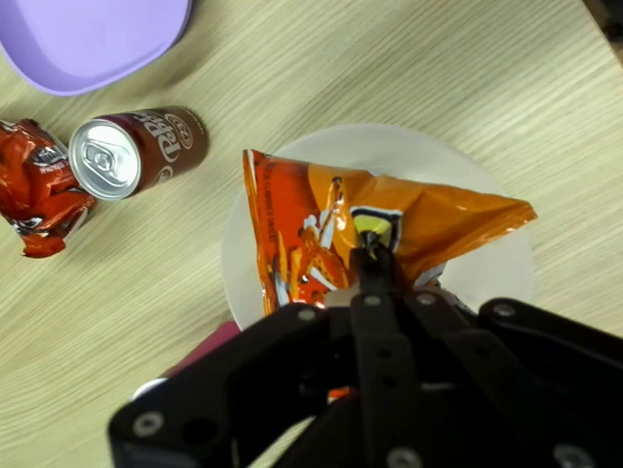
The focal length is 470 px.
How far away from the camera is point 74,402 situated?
1.745 feet

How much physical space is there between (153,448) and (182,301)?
0.39 meters

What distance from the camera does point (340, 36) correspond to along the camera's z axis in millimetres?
348

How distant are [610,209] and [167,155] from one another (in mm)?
316

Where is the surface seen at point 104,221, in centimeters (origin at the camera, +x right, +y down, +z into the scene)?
(-19.9, -1.2, 44.5)

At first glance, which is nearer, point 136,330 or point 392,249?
point 392,249

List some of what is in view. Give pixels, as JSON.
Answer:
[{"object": "orange snack bag", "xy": [335, 202]}]

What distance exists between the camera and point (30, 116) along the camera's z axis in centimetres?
42.6

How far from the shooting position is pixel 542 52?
1.065 ft

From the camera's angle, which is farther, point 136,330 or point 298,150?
point 136,330

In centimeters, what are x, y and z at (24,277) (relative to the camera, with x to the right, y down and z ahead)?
(-30.6, 4.6, 49.0)

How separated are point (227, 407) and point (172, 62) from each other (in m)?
0.35

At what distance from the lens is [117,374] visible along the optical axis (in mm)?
503

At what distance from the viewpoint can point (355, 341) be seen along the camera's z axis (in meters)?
0.10

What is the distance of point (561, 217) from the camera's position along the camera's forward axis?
356 mm

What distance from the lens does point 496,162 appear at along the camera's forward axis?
353 mm

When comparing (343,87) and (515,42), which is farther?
(343,87)

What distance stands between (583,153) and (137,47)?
1.138 ft
